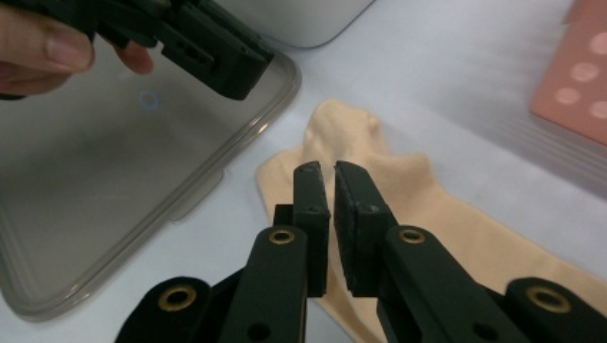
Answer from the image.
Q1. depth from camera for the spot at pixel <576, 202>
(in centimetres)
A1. 15 cm.

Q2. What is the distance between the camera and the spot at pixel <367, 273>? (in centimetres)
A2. 8 cm.

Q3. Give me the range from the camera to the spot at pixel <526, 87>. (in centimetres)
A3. 18 cm.

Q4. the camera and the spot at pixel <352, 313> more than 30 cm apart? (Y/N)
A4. N.

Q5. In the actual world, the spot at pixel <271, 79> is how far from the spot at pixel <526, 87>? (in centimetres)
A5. 16 cm.

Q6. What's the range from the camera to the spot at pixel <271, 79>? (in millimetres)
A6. 232 mm.

